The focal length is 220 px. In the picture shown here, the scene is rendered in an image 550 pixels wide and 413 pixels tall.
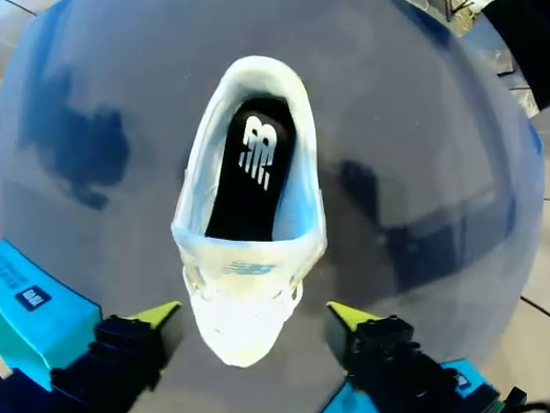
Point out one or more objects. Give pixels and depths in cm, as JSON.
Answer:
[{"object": "black insole", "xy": [251, 172], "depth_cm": 19.1}]

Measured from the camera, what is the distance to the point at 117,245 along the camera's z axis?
0.755 ft

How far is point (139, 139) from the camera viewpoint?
0.723ft

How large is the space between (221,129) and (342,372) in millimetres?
363

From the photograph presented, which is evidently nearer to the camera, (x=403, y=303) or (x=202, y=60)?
(x=202, y=60)

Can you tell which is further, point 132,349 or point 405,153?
point 405,153

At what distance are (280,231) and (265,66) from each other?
0.129 metres

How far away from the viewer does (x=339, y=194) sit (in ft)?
0.781

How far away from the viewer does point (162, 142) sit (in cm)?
22.3

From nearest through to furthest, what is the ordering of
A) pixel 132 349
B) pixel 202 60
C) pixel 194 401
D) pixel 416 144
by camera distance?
pixel 132 349 → pixel 202 60 → pixel 416 144 → pixel 194 401

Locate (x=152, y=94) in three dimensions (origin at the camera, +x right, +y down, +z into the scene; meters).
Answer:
(-0.143, -0.139, 0.216)

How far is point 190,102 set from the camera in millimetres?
220

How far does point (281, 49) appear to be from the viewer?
21.9 cm

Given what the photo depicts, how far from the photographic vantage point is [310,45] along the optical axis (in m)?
0.220

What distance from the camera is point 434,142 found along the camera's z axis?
238 millimetres

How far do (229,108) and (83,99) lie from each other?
0.261 m

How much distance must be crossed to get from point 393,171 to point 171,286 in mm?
301

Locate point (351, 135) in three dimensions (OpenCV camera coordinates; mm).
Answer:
(86, -80, 233)
